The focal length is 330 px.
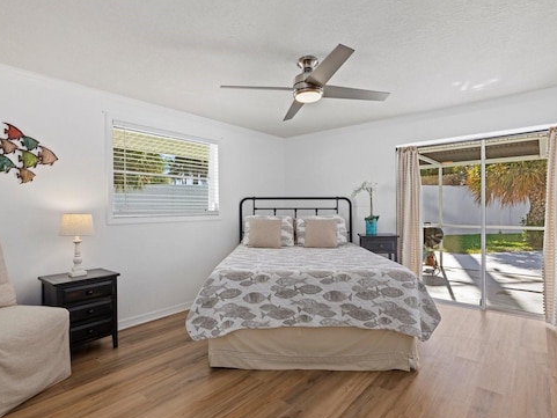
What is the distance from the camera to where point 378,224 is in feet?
15.5

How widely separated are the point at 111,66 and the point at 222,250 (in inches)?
105

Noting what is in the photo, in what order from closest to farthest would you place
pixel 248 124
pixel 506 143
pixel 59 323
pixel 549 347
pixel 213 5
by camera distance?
1. pixel 213 5
2. pixel 59 323
3. pixel 549 347
4. pixel 506 143
5. pixel 248 124

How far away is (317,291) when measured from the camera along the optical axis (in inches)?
103

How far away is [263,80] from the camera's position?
306cm

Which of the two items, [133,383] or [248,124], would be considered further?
[248,124]

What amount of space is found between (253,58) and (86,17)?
45.2 inches

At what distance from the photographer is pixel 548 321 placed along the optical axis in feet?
11.5

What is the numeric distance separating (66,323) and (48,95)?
6.62ft

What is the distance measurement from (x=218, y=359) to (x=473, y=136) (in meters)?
3.73

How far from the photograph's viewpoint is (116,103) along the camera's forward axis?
343cm

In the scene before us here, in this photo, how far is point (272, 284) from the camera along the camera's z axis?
8.62 feet

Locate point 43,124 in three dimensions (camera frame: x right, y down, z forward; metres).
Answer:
(-2.12, -0.76, 2.91)

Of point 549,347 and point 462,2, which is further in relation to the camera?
point 549,347

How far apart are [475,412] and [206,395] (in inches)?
67.0

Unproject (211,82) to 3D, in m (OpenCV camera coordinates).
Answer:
(-0.63, -1.18, 3.09)

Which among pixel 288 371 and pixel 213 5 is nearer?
pixel 213 5

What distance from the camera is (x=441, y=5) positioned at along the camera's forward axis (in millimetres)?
2005

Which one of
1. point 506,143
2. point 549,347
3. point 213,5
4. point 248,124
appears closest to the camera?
point 213,5

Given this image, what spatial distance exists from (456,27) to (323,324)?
227 centimetres

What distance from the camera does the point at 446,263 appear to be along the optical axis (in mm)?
4579

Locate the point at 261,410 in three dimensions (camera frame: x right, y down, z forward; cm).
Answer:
(-11, 127, 204)

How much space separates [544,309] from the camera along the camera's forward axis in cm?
357
